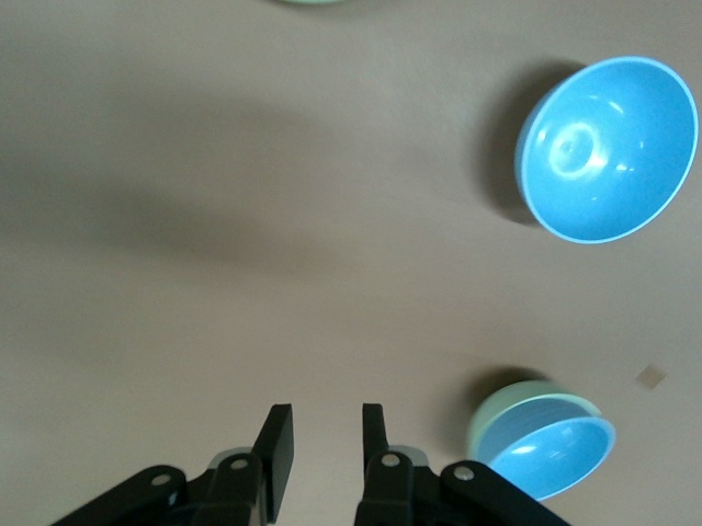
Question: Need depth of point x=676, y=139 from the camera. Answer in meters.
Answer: About 0.320 m

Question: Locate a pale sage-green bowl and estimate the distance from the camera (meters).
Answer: x=499, y=407, 0.401 m

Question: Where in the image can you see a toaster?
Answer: There isn't a toaster in this view.

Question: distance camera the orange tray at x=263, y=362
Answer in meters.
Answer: I can't tell, because I don't see any orange tray.

